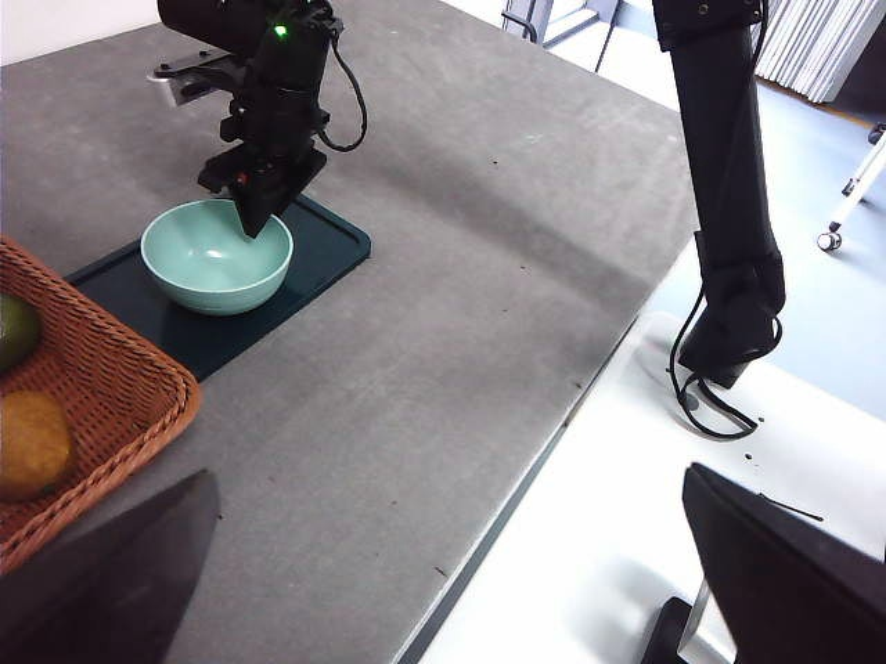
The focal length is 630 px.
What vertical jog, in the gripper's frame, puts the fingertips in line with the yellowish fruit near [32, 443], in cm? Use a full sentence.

In the tool frame, the vertical correction needed to align with the yellowish fruit near [32, 443] is 13.2 cm down.

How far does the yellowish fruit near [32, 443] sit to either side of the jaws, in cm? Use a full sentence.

Measured left/right from the fingertips, the yellowish fruit near [32, 443] sits 26.5 cm left.

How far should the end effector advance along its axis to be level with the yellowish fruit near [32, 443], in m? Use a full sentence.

The approach depth from the fingertips to the yellowish fruit near [32, 443] is about 0.241 m.

